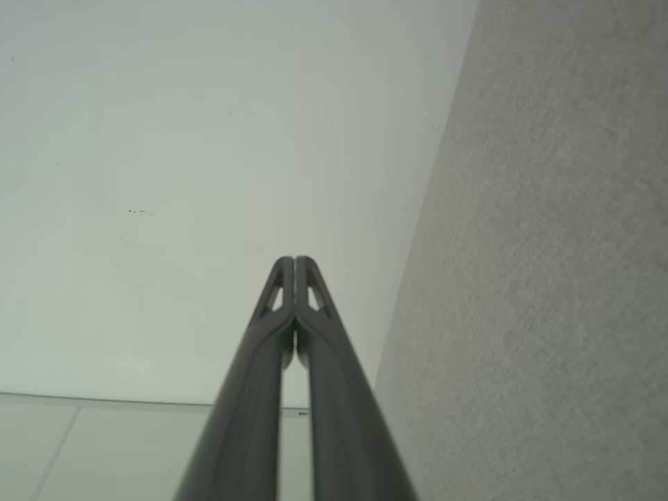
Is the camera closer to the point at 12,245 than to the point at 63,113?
No.
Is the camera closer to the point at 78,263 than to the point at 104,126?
No.
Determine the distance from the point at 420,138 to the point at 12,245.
31.8 inches.
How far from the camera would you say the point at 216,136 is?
22.1 inches.
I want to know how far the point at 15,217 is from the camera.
22.5 inches.
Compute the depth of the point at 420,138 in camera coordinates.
24.0 inches.
